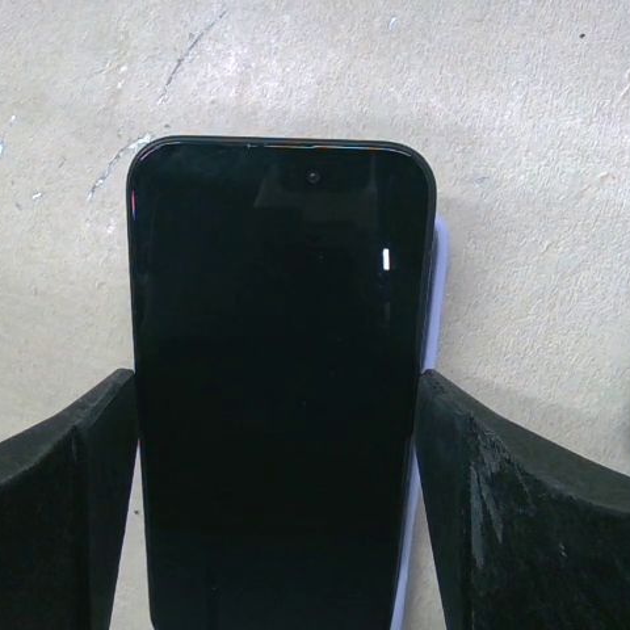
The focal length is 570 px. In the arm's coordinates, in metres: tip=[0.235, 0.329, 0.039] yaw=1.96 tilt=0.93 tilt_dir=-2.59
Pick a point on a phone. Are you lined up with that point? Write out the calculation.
Phone: at (280, 226)
Going straight down, the gripper lands at: (278, 382)
Offset right in the image ≈ 0.005 m
Offset up in the image ≈ 0.037 m
Image right, in the arm's axes = (cos(yaw), sin(yaw)) = (cos(1.96), sin(1.96)) = (-0.379, 0.925)
Image up, in the arm's axes = (-sin(yaw), cos(yaw)) = (-0.925, -0.379)
Move = offset right × image right + offset up × image up = 0.005 × (-0.379, 0.925) + 0.037 × (-0.925, -0.379) = (-0.036, -0.009) m
Goal = tip + move = (0.235, 0.329) + (-0.036, -0.009) = (0.199, 0.320) m
Length of the move = √((-0.036)² + (-0.009)²) = 0.037 m
Lined up (within 0.02 m)? 0.037 ≥ 0.02, so no
